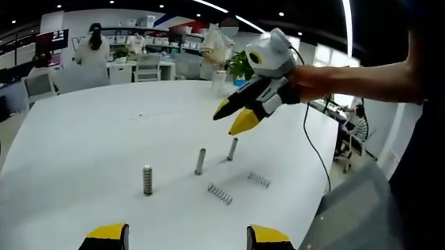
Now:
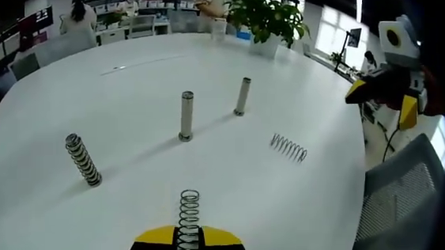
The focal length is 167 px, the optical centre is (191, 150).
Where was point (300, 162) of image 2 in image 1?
[266, 189]
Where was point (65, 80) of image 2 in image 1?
[96, 116]
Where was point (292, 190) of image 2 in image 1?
[259, 203]
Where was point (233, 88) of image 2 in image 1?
[227, 140]
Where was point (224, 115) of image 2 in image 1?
[221, 160]
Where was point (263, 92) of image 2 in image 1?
[248, 143]
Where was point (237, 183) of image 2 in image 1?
[227, 197]
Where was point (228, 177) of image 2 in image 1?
[222, 195]
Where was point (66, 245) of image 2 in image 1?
[132, 226]
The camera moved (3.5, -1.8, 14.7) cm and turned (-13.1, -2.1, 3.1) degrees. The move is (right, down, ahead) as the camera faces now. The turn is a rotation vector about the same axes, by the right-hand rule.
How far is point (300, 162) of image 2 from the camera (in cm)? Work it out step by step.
Same point in image 1: (266, 189)
Lens distortion: too large to triangulate
Depth by eye ≈ 18.6 cm
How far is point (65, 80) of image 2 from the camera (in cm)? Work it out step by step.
Same point in image 1: (96, 116)
Lens distortion: too large to triangulate
Depth by eye ≈ 35.5 cm
